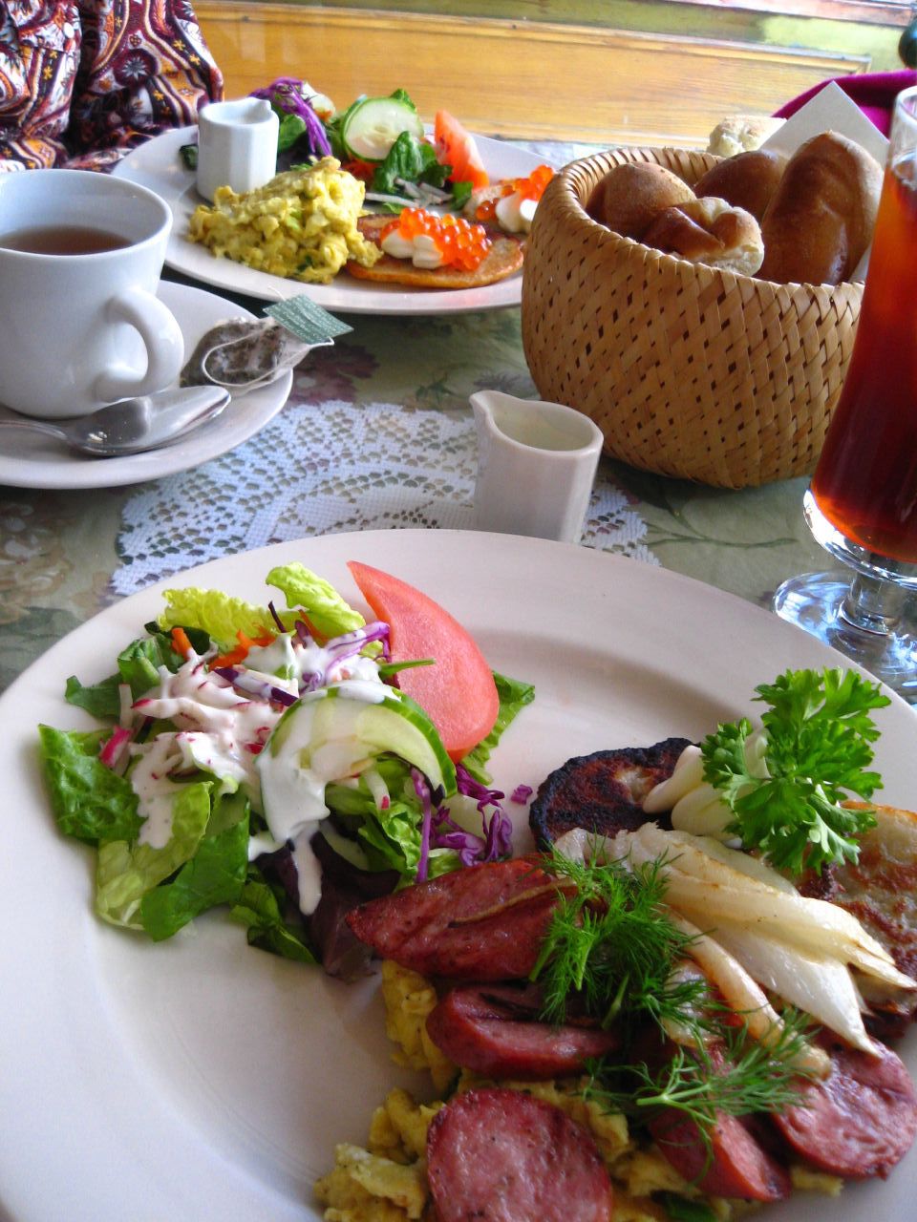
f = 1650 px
### What is the Euclidean distance between the wicker bread basket @ (x=679, y=344) and the second white plate @ (x=345, y=288)?
(A) 9.2 inches (B) 3.6 inches (C) 5.8 inches (D) 2.3 inches
(A) 9.2 inches

### Measure the second white plate @ (x=345, y=288) for me, longest side.
(A) 8.8 inches (B) 5.6 inches
(A) 8.8 inches

### The wicker bread basket @ (x=679, y=344) width?
(A) 1.3 inches (B) 6.1 inches (C) 0.6 inches (D) 2.8 inches
(B) 6.1 inches

### Need depth of the wicker bread basket @ (x=679, y=344) from the camera.
(A) 14.2 inches (B) 3.7 inches (C) 28.0 inches (D) 7.2 inches
(C) 28.0 inches

